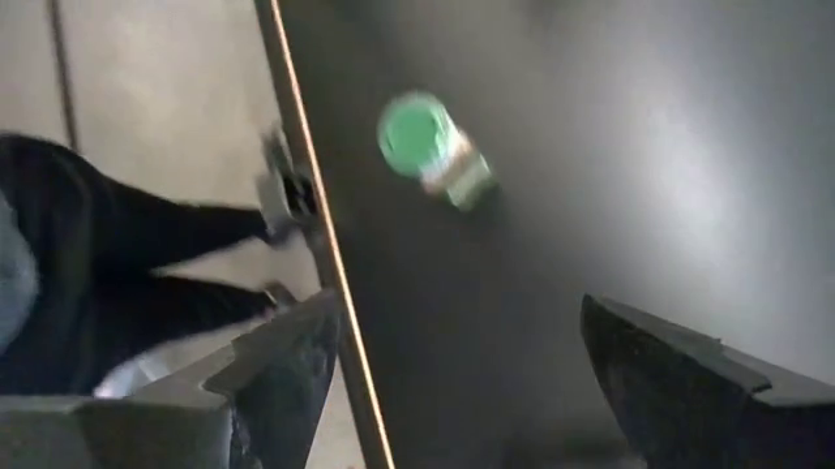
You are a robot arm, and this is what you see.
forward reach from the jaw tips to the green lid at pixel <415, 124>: 15.0 cm.
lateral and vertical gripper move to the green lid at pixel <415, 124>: Left by 1.5 cm, then up by 3.1 cm.
